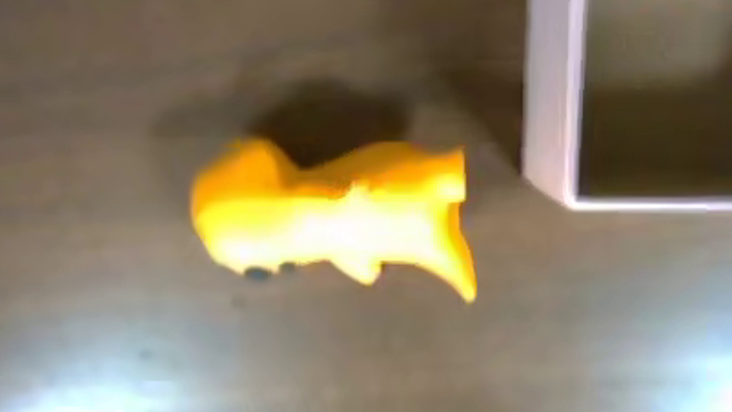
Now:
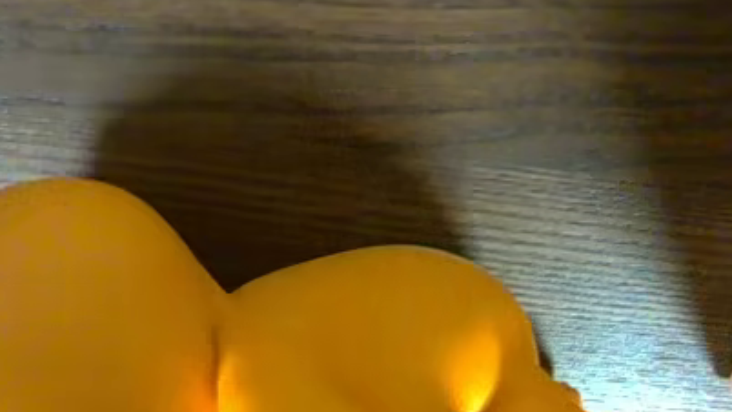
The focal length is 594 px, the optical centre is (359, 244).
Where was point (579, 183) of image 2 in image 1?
[436, 107]
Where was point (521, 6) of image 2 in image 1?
[397, 52]
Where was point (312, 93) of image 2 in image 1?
[334, 97]
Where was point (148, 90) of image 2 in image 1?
[280, 109]
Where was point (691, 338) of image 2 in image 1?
[501, 159]
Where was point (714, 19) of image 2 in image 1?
[465, 40]
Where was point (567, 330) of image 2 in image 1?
hidden
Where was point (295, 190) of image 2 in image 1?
[336, 133]
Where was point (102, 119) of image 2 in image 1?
[266, 123]
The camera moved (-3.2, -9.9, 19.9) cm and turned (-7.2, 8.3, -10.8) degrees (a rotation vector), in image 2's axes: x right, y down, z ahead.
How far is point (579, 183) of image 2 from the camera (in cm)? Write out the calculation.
Same point in image 1: (436, 107)
Lens distortion: small
With the camera's turn undone = (436, 107) rotated by (7.2, -8.3, 10.8) degrees = (383, 37)
Parallax in x = 383 - 579 = -196 px
Pixels from centre = 383 - 359 = 24 px
Depth = (focal length * move right - pixels from centre * move ahead) / parallax = (594 * (-3.2) - 24 * 19.9) / (-196) = (-1900.8 - 477.6) / (-196) = -2378.4 / (-196) = 12.1 cm
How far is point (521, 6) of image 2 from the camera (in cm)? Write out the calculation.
Same point in image 1: (397, 52)
Lens distortion: small
With the camera's turn undone = (397, 52) rotated by (7.2, -8.3, 10.8) degrees = (355, -30)
Parallax in x = 355 - 521 = -166 px
Pixels from centre = 355 - 359 = -4 px
Depth = (focal length * move right - pixels from centre * move ahead) / parallax = (594 * (-3.2) - (-4) * 19.9) / (-166) = (-1900.8 - (-79.6)) / (-166) = -1821.2 / (-166) = 11.0 cm
